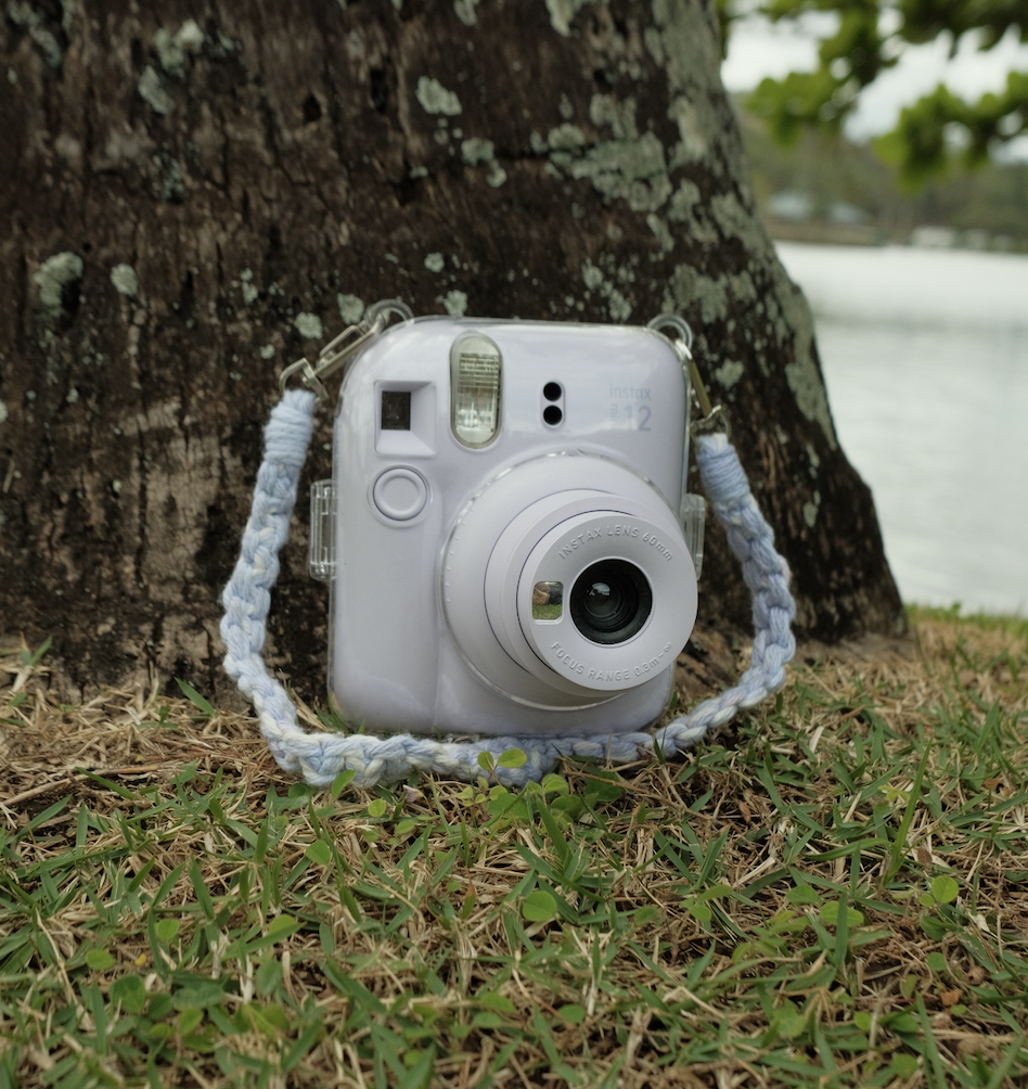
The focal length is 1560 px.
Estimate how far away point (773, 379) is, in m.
0.593
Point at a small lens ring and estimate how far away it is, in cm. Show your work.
Position in the image: (617, 609)
Edges: (556, 681), (666, 511)
Apparent size = sqrt((666 - 556)**2 + (681 - 511)**2) = 202 px
True size ~ 5.5 cm
Distance = focal length * true size / apparent size = 1560 * 5.5 / 202 = 42.5 cm
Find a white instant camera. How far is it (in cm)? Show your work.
Position in the image: (508, 529)
Edges: (465, 732), (547, 323)
Apparent size = sqrt((547 - 465)**2 + (732 - 323)**2) = 417 px
True size ~ 12.2 cm
Distance = focal length * true size / apparent size = 1560 * 12.2 / 417 = 45.6 cm
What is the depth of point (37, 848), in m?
0.439
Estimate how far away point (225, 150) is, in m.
0.516
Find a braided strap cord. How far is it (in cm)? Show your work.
Position in the image: (465, 756)
Edges: (221, 633), (792, 633)
Apparent size = 792 - 221 = 571 px
True size ~ 17.2 cm
Distance = focal length * true size / apparent size = 1560 * 17.2 / 571 = 47.0 cm
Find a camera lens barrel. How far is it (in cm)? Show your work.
Position in the image: (567, 581)
Edges: (444, 590), (694, 575)
Apparent size = sqrt((694 - 444)**2 + (590 - 575)**2) = 250 px
True size ~ 6.9 cm
Distance = focal length * true size / apparent size = 1560 * 6.9 / 250 = 43.1 cm
